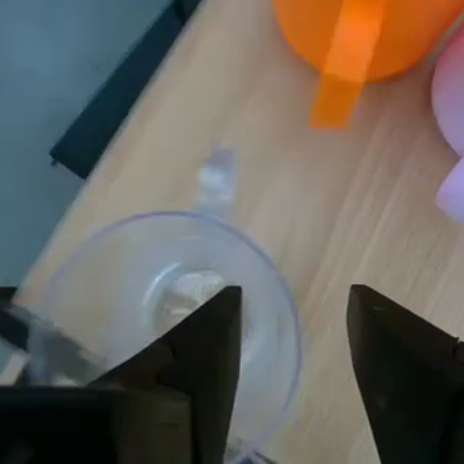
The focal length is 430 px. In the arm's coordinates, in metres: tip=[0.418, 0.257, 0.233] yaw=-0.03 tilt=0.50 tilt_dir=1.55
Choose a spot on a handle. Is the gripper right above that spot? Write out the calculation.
Handle: pixel (358, 23)
Spot straight below the gripper: (283, 301)
Offset right in the image ≈ 0.024 m
Offset up in the image ≈ 0.095 m
Image right, in the arm's axes = (cos(yaw), sin(yaw)) = (cos(-0.03), sin(-0.03)) = (1.000, -0.030)
Image up, in the arm's axes = (-sin(yaw), cos(yaw)) = (0.030, 1.000)
Move = offset right × image right + offset up × image up = 0.024 × (1.000, -0.030) + 0.095 × (0.030, 1.000) = (0.027, 0.094) m
Target = tip + move = (0.418, 0.257) + (0.027, 0.094) = (0.445, 0.351) m
Length of the move = √(0.027² + 0.094²) = 0.098 m
Lined up (within 0.02 m)? 0.098 ≥ 0.02, so no
